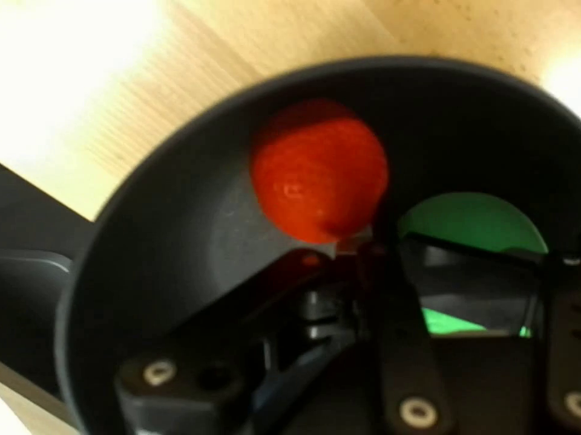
- more distant: the surface at (397, 23) or the surface at (189, 360): The surface at (397, 23).
- straight-line distance the surface at (355, 32) to the surface at (189, 360): 12.6 cm.
- distance from camera to the surface at (560, 367): 7.5 cm.
